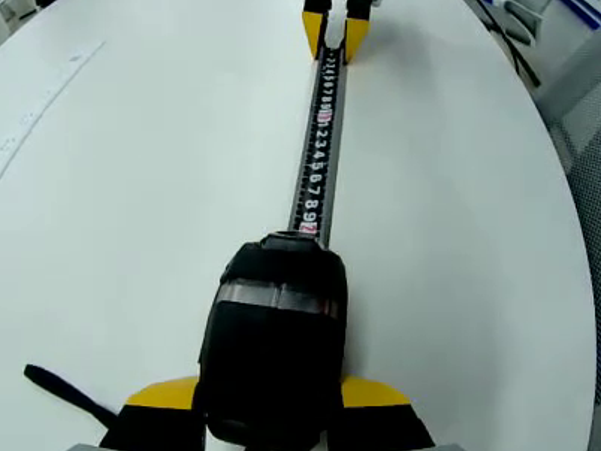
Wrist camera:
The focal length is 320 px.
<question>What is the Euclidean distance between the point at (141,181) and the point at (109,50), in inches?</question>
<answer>11.6 in</answer>
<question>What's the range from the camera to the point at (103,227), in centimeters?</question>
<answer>20.6 cm</answer>
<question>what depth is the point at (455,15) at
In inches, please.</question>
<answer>15.4 in</answer>
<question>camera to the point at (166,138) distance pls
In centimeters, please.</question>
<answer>24.8 cm</answer>
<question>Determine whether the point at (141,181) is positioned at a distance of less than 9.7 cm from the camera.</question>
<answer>No</answer>
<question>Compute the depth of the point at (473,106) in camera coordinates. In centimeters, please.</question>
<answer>27.4 cm</answer>
